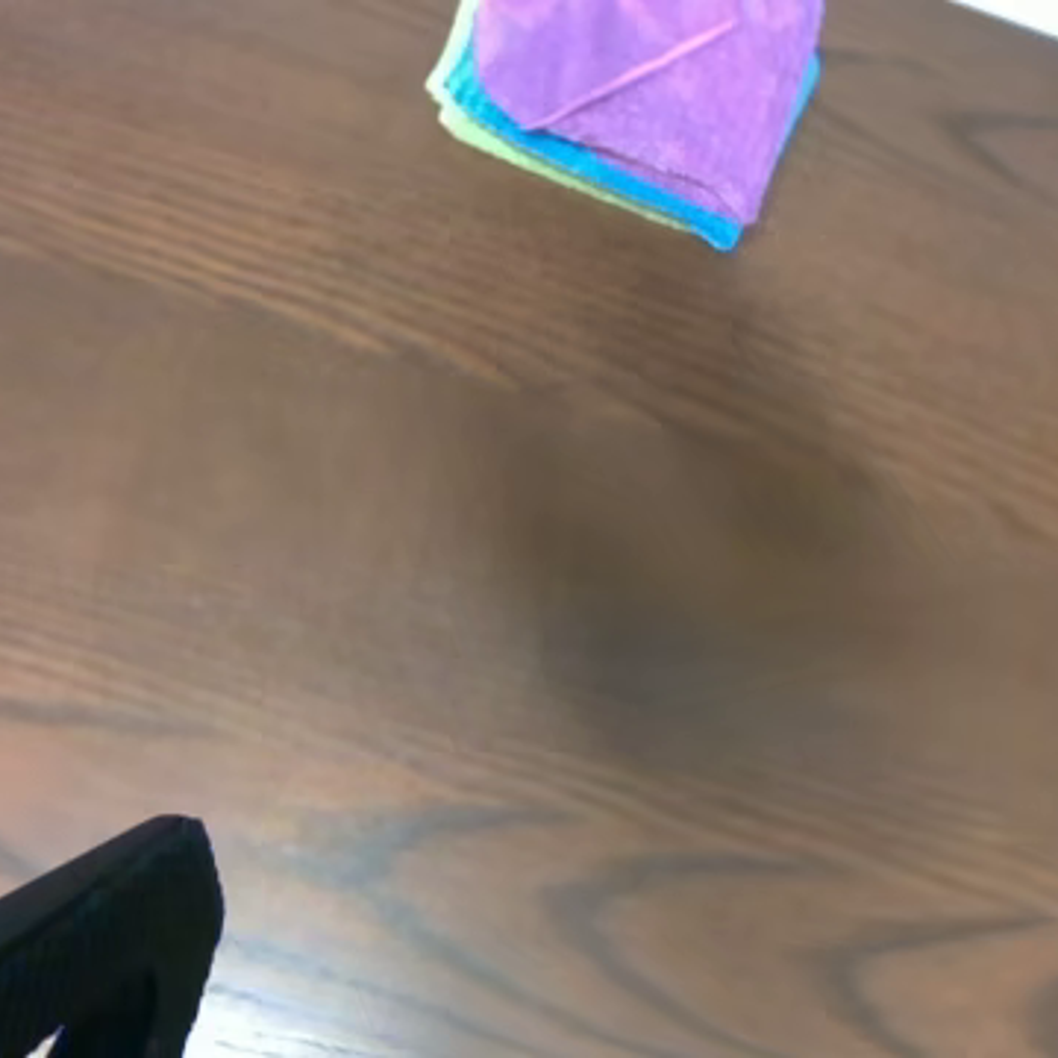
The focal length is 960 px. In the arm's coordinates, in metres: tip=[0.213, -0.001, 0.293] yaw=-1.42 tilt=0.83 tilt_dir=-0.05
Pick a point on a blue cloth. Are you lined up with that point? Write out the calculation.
Blue cloth: pixel (562, 151)
Going straight down, the gripper lands at: (473, 876)
Gap right in the picture ~ 0.016 m
Gap up in the picture ~ 0.321 m
Picture right, in the arm's axes = (cos(yaw), sin(yaw)) = (cos(-1.42), sin(-1.42)) = (0.150, -0.989)
Picture up, in the arm's axes = (-sin(yaw), cos(yaw)) = (0.989, 0.150)
Move = gap right * picture right + gap up * picture up = 0.016 * (0.150, -0.989) + 0.321 * (0.989, 0.150) = (0.320, 0.032) m
New position = tip + move = (0.213, -0.001) + (0.320, 0.032) = (0.533, 0.031) m
Distance to move = sqrt(0.320**2 + 0.032**2) = 0.322 m
Lined up (within 0.02 m)? 0.322 >= 0.02, so no
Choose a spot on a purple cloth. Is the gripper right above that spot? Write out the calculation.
Purple cloth: pixel (653, 77)
Going straight down, the gripper lands at: (473, 876)
Gap right in the picture ~ 0.052 m
Gap up in the picture ~ 0.342 m
Picture right, in the arm's axes = (cos(yaw), sin(yaw)) = (cos(-1.42), sin(-1.42)) = (0.150, -0.989)
Picture up, in the arm's axes = (-sin(yaw), cos(yaw)) = (0.989, 0.150)
Move = gap right * picture right + gap up * picture up = 0.052 * (0.150, -0.989) + 0.342 * (0.989, 0.150) = (0.346, 0.000) m
New position = tip + move = (0.213, -0.001) + (0.346, 0.000) = (0.559, -0.001) m
Distance to move = sqrt(0.346**2 + 0.000**2) = 0.346 m
Lined up (within 0.02 m)? 0.346 >= 0.02, so no
